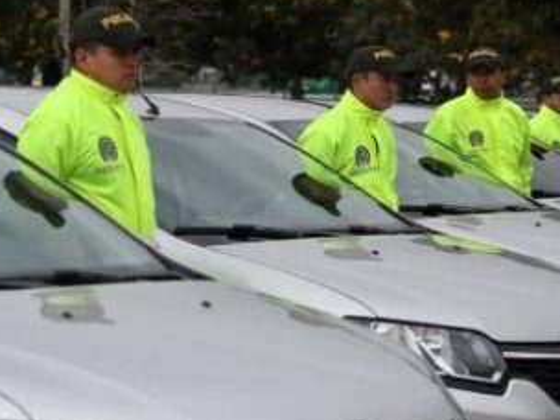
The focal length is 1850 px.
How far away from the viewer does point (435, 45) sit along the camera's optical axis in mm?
26191

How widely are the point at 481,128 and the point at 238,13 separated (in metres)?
21.2

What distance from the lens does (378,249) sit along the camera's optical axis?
259 inches

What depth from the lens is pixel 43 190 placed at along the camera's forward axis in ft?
17.4

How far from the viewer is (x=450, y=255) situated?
6657mm

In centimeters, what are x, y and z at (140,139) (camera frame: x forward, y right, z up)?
(638, -48, 25)

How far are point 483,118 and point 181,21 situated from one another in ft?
66.2

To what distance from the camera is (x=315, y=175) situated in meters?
7.32

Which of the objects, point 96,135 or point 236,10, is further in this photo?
point 236,10

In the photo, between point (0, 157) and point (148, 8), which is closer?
point (0, 157)

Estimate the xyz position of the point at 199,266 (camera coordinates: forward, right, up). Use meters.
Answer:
(6.22, -0.27, -0.19)

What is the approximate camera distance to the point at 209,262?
6218mm

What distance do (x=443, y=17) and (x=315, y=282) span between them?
66.1 feet

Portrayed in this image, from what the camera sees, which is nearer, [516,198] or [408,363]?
[408,363]

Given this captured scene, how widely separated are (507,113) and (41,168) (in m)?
5.40

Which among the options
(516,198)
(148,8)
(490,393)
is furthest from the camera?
(148,8)

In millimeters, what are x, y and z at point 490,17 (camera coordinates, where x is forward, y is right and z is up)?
(24663, 2782, 2546)

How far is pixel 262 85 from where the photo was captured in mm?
34418

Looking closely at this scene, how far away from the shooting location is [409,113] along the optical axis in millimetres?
11403

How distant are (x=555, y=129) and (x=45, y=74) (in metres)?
16.6

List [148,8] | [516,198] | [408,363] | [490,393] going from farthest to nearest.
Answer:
[148,8], [516,198], [490,393], [408,363]

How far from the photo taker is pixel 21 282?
4.68 meters

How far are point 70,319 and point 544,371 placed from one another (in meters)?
2.04
